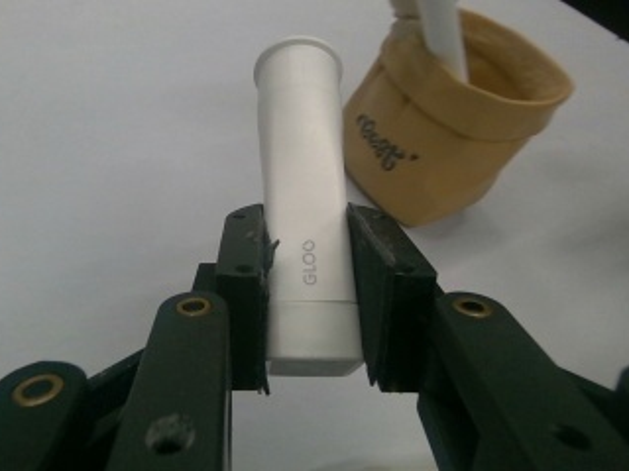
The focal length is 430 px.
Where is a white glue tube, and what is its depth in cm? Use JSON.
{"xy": [315, 348], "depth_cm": 8.0}
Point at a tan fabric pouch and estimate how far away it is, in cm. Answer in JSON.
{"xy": [437, 132], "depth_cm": 17.5}
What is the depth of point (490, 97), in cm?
15.6
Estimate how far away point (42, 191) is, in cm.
18.8
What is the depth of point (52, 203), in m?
0.185
